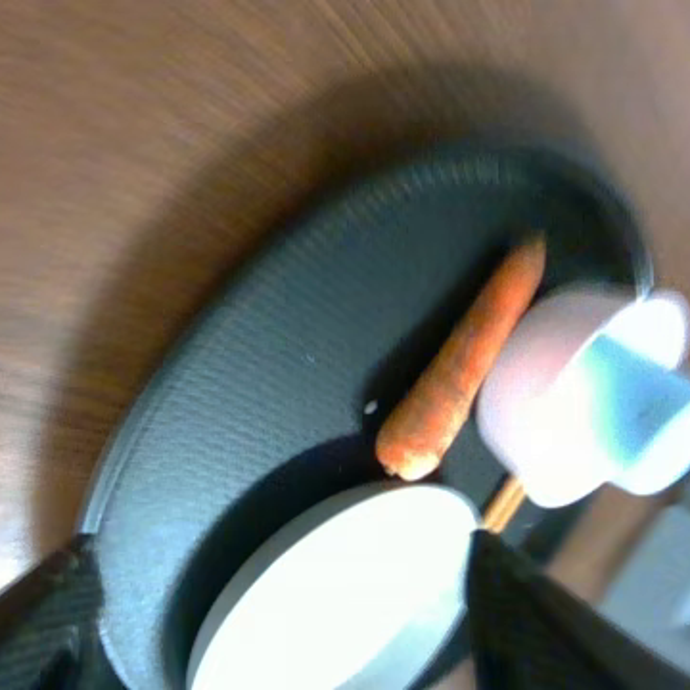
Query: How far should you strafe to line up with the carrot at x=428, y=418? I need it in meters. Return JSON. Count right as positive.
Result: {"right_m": 0.064}
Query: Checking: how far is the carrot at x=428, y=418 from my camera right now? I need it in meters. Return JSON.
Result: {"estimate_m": 0.282}
